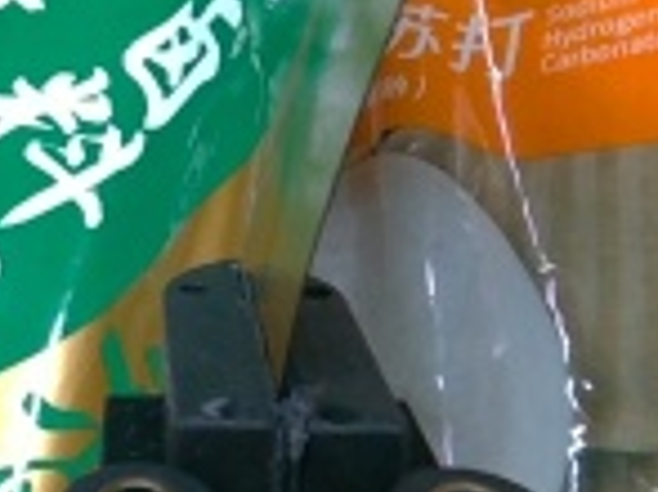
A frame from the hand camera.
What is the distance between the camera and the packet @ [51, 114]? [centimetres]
about 14.7 centimetres

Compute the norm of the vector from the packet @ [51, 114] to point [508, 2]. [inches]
about 3.1 inches

